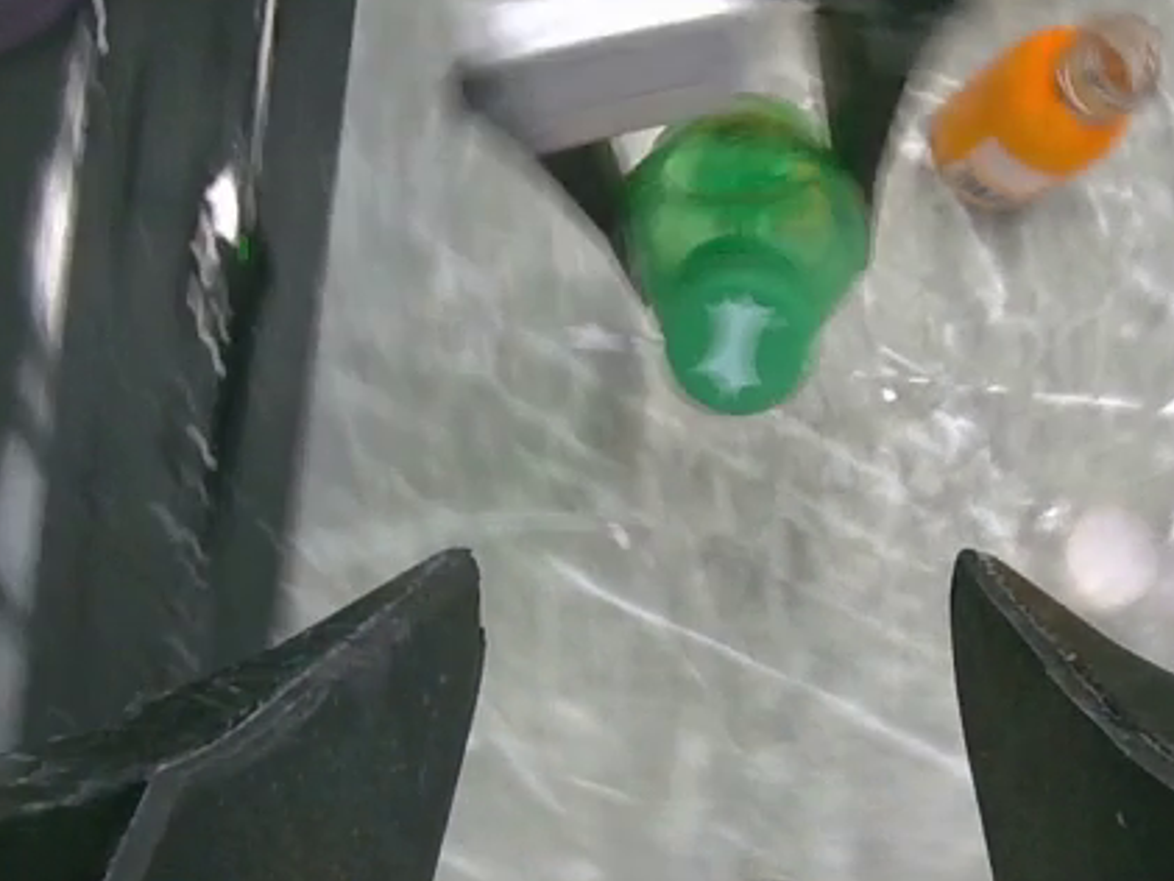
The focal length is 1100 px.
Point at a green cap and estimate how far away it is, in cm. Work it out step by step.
Location: (740, 316)
Endpoints: (688, 397), (787, 262)
Size in the image = sqrt((787 - 688)**2 + (397 - 262)**2) = 167 px
Actual size ~ 3.3 cm
Depth = focal length * actual size / size in the image = 1100 * 3.3 / 167 = 21.7 cm
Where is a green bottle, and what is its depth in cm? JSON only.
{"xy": [745, 241], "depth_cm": 22.3}
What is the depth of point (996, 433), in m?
0.53
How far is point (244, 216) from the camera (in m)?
0.45
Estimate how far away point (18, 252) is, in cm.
42.4
